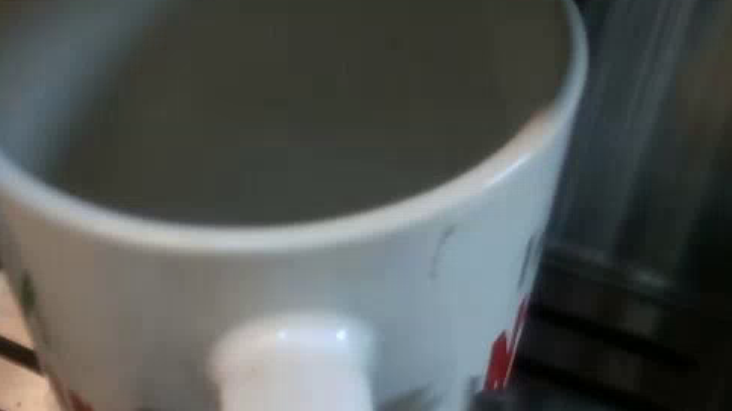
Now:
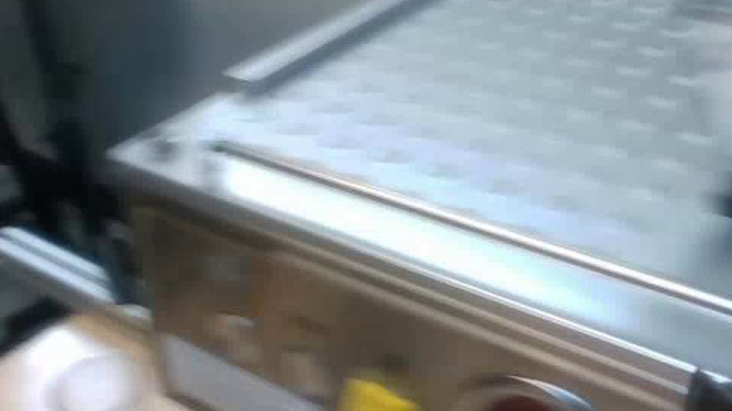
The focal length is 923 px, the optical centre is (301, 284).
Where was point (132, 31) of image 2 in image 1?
out of view
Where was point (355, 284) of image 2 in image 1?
out of view
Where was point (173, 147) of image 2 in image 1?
out of view
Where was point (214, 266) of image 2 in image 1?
out of view
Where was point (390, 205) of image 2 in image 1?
out of view
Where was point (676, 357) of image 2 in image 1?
out of view
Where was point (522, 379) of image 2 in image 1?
out of view
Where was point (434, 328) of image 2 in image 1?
out of view
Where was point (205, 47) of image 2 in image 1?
out of view
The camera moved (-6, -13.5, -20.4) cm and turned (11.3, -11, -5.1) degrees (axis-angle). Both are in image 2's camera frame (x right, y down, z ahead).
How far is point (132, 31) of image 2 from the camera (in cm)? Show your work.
Match in image 1: out of view, so can't triangulate
Depth by eye ≈ 192.8 cm
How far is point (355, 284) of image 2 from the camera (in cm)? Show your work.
Match in image 1: out of view, so can't triangulate
Depth by eye ≈ 23.7 cm
